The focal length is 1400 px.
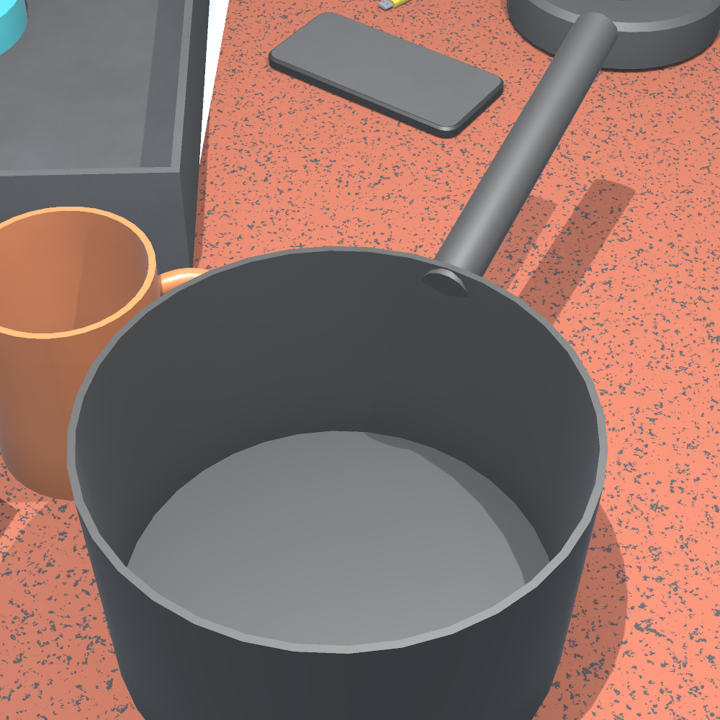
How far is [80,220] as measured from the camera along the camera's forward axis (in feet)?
2.05

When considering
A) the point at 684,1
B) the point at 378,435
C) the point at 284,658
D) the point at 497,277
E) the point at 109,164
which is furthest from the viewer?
the point at 684,1

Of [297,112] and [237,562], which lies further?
[297,112]

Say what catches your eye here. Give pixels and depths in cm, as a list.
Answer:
- phone (387, 74): 86.5 cm

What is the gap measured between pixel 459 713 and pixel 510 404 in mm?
151

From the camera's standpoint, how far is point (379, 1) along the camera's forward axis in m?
0.94

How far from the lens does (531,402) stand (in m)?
0.59

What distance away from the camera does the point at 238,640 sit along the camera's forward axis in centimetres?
45.3

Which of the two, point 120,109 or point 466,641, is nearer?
point 466,641

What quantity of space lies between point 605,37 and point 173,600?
0.33 metres

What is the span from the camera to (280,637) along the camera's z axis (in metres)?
0.58

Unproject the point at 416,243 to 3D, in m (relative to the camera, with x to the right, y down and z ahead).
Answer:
(0.031, -0.064, 0.766)

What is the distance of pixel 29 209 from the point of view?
27.58 inches

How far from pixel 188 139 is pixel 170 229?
59 millimetres

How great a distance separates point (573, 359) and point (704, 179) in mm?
307

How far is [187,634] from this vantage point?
0.47 metres

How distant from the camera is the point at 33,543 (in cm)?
62.2

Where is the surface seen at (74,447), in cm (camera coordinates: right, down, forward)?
(-10.4, 3.2, 51.0)
